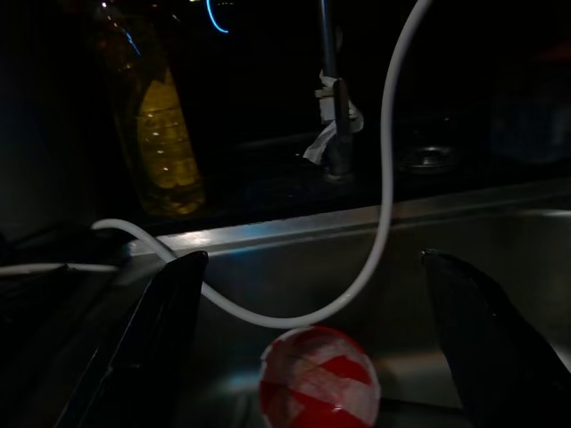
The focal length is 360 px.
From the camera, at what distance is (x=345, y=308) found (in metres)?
0.399

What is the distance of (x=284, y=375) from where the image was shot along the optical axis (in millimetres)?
402

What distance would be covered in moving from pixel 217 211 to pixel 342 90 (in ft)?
0.624

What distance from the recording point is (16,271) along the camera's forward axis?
1.072 ft

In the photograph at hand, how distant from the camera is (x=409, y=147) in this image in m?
0.431

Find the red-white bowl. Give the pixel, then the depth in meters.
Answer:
(319, 378), 0.412 meters

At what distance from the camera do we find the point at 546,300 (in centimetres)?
37.1

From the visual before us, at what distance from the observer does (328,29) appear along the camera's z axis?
35.3 cm

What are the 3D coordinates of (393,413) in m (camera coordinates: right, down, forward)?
(0.117, 0.219, 0.383)

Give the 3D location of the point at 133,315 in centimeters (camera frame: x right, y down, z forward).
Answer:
(-3.1, 2.2, 7.5)

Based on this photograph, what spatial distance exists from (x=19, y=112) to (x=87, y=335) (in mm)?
222

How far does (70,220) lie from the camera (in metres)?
0.389

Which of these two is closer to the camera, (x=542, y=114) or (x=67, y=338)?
(x=67, y=338)

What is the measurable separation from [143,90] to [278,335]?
309 millimetres

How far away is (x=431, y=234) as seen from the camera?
0.369 m

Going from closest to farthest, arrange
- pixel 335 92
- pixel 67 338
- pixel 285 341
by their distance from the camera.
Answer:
pixel 67 338, pixel 335 92, pixel 285 341

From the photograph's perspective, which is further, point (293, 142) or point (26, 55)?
point (293, 142)

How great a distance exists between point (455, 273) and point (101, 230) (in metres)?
0.408
